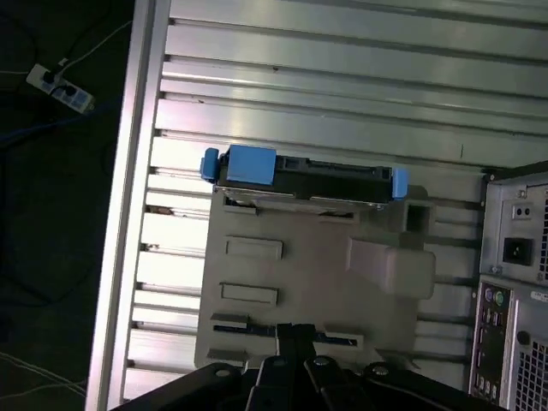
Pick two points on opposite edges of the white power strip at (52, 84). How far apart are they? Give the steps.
True size ≈ 23.6 cm
Edges: (30, 71), (92, 108)
Size in the image = √((92 - 30)² + (108 - 71)²) = 72 px
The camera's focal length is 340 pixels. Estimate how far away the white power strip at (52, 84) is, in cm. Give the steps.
Distance from the camera = focal length × true size / size in the image = 340 × 23.6 / 72 = 111.4 cm
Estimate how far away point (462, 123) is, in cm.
35.2
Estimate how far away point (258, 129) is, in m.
0.35
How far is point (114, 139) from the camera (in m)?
1.18
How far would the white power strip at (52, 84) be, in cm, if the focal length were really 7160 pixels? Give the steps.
Distance from the camera = focal length × true size / size in the image = 7160 × 23.6 / 72 = 2346.9 cm
